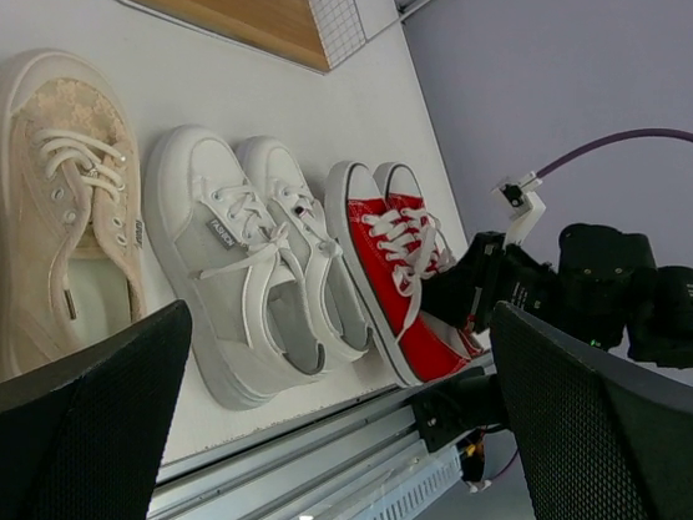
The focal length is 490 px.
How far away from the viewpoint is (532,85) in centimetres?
89.3

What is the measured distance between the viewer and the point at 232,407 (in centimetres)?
39.8

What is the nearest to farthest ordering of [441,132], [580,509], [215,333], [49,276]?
1. [580,509]
2. [49,276]
3. [215,333]
4. [441,132]

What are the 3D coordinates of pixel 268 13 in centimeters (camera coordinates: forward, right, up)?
(58.3, -9.4, 29.8)

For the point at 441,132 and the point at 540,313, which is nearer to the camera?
the point at 540,313

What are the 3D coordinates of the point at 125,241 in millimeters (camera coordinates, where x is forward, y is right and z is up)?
(300, -136, 11)

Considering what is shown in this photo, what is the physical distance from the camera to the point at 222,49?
52.5 centimetres

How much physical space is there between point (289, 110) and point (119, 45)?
0.211 meters

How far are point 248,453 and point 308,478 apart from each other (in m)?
0.069

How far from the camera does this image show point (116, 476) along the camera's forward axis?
0.332ft

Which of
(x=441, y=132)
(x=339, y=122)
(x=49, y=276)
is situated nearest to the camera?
(x=49, y=276)

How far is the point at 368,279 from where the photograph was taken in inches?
19.11

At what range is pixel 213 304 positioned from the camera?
372 mm

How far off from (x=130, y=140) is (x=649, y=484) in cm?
36.2

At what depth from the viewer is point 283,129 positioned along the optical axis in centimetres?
56.6

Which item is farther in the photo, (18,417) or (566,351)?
(566,351)

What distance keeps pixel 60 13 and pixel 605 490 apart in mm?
475

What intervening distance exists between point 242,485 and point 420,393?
28.0 centimetres

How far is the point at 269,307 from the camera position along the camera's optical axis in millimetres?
384

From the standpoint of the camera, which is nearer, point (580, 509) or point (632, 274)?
point (580, 509)

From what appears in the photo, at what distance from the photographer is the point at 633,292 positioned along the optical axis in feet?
1.350

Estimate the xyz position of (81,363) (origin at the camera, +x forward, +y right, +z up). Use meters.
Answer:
(0.096, -0.052, -0.020)

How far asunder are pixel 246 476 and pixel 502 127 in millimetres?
783
